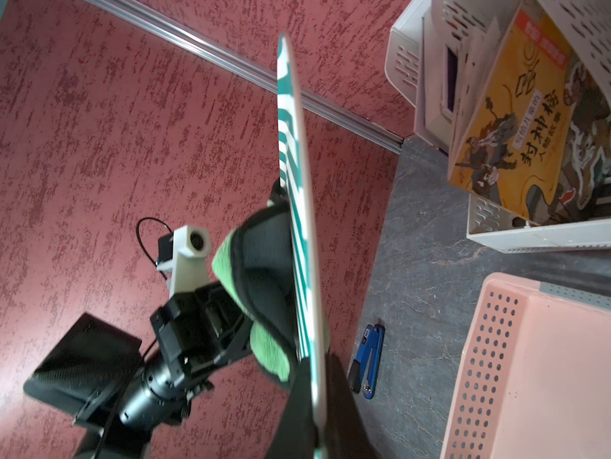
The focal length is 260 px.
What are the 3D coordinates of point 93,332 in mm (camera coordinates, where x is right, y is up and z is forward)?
(-195, -89, 247)

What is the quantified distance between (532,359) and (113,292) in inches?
31.11

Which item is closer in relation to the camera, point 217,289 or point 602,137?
point 217,289

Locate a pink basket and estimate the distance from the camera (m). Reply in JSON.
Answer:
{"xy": [589, 377], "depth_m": 0.271}

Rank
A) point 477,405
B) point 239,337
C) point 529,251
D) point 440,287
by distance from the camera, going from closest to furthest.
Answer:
1. point 239,337
2. point 477,405
3. point 529,251
4. point 440,287

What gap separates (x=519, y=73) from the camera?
241 mm

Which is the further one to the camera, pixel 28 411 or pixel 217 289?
pixel 28 411

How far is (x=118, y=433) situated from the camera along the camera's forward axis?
0.26 meters

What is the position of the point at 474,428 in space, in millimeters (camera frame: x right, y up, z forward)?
(220, -242, 329)

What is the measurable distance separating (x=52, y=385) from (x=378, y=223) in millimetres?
752

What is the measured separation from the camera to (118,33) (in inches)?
23.50

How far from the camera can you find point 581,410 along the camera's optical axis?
0.879 ft

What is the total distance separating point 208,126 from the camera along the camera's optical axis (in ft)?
2.16

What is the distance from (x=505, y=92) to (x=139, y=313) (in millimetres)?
770

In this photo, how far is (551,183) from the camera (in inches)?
11.24

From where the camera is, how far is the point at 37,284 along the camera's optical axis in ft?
1.88

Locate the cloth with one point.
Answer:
(224, 258)

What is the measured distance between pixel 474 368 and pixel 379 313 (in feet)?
1.09

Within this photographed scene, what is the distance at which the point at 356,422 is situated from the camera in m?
0.07
